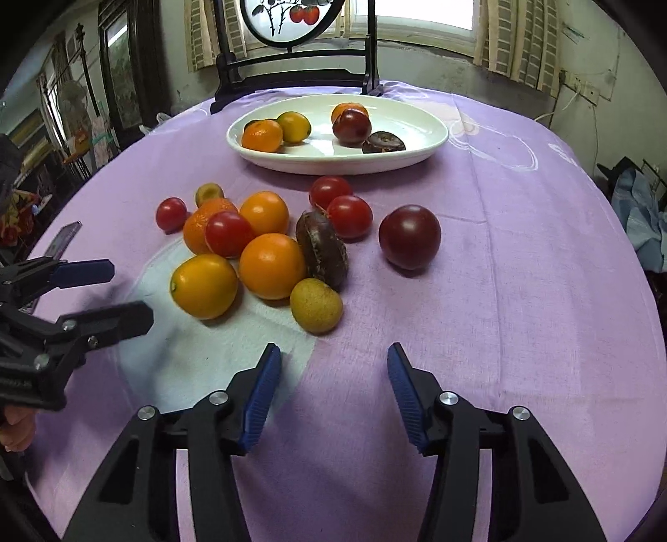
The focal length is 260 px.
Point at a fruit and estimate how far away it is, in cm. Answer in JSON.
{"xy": [272, 266], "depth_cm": 12.7}
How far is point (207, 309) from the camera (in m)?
0.125
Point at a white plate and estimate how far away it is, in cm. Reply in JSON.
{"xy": [387, 114], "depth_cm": 30.5}
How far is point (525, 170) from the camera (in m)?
0.235
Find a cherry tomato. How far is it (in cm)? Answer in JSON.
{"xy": [350, 215], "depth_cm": 16.1}
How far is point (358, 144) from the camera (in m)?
0.252
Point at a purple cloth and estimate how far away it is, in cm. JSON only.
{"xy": [533, 307], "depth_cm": 13.4}
